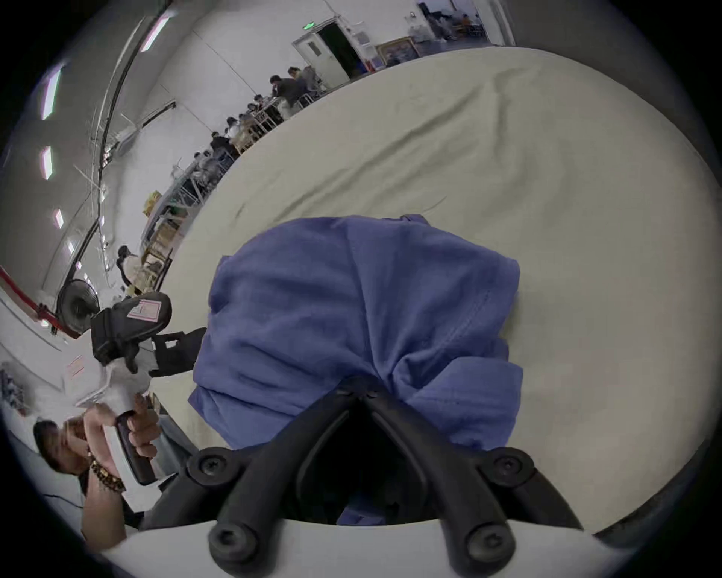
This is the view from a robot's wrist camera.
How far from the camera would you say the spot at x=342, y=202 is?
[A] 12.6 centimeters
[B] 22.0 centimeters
B
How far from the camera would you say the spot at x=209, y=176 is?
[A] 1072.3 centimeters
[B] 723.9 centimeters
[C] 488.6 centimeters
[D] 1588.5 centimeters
C
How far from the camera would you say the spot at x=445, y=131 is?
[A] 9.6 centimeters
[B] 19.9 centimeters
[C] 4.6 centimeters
B
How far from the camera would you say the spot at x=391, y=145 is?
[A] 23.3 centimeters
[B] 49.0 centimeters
A
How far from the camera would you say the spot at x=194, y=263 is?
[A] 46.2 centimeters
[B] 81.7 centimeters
A
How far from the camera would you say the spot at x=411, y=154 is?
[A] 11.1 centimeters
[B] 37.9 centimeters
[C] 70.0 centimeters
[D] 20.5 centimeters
D
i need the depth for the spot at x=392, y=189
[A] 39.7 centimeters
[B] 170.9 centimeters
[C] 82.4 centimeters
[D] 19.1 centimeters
D
